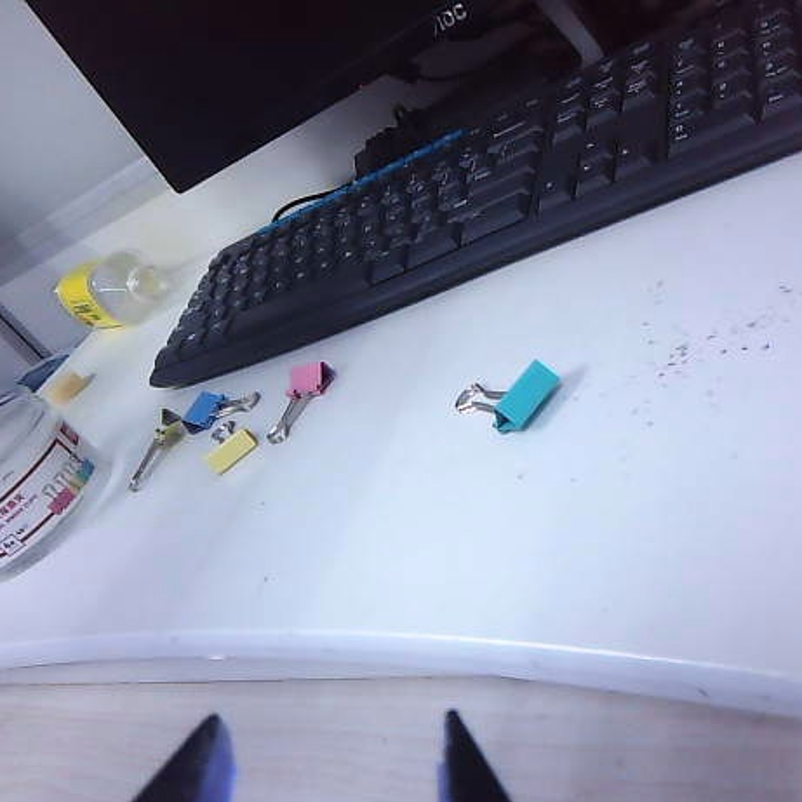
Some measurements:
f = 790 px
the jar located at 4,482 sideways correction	Left: 218mm
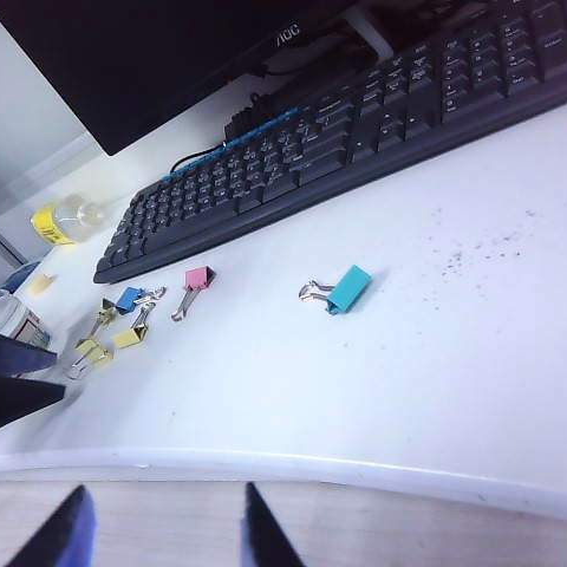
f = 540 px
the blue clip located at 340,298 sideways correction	Right: 69mm
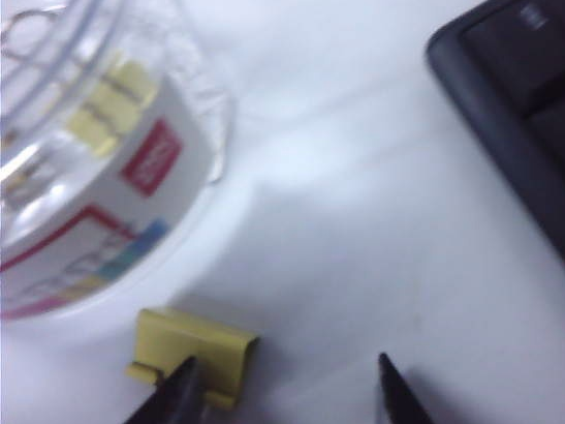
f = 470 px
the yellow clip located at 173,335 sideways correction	Left: 27mm
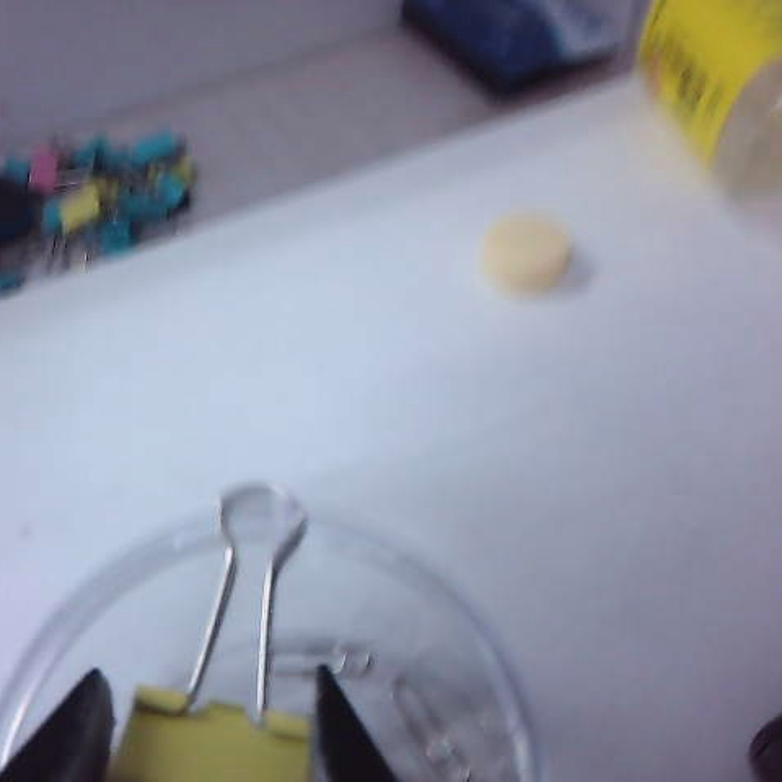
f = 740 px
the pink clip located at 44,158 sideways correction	Left: 150mm
